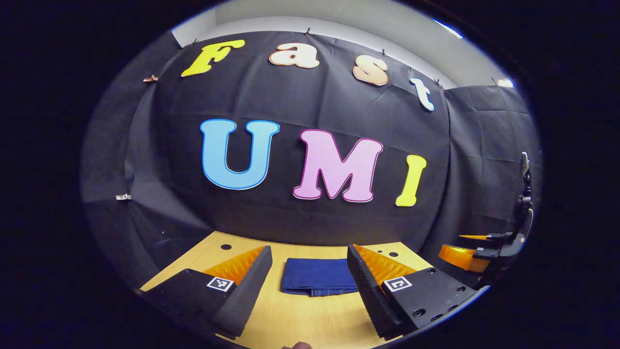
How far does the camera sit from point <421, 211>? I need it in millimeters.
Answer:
610 millimeters
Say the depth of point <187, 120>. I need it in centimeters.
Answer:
38.8 centimeters
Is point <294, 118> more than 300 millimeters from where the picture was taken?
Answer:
Yes
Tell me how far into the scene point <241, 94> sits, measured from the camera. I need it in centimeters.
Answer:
39.9 centimeters
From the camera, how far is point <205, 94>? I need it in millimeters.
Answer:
373 millimeters
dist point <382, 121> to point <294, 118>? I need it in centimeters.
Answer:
31.5 centimeters
